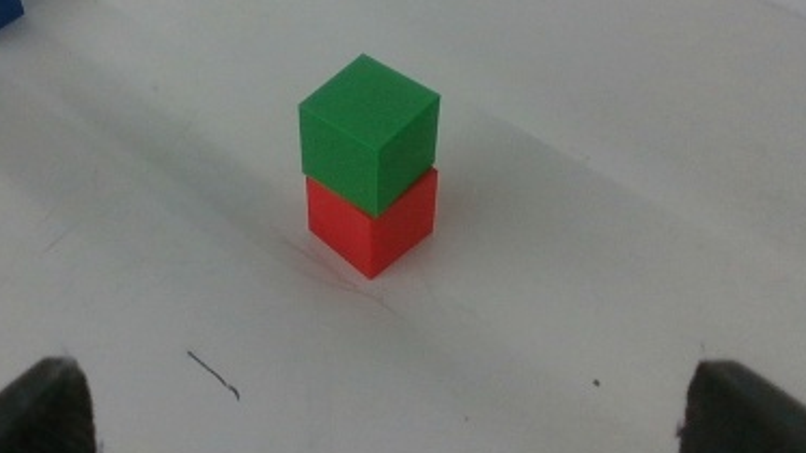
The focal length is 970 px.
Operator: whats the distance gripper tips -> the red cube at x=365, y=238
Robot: 38.9 centimetres
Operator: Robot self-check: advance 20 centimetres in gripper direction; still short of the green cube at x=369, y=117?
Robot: yes
